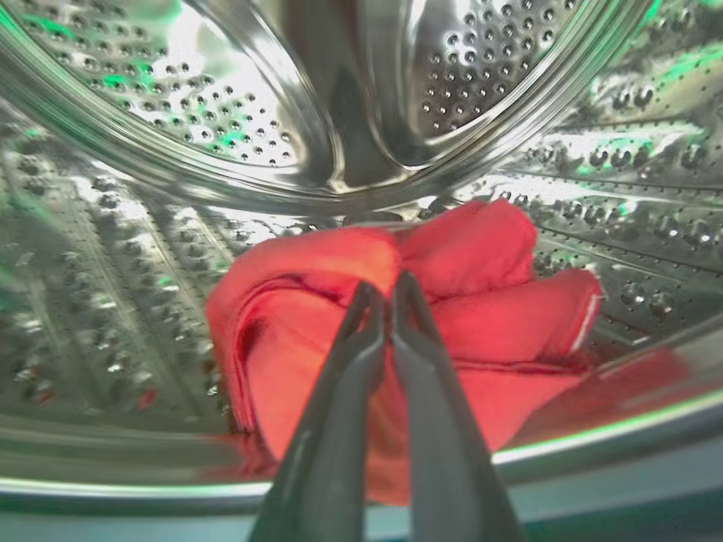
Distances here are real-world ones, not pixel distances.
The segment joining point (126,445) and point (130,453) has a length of 0.4 cm.
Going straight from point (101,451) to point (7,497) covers 3.1 cm.
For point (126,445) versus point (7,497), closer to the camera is point (7,497).
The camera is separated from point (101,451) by 15.8 cm.
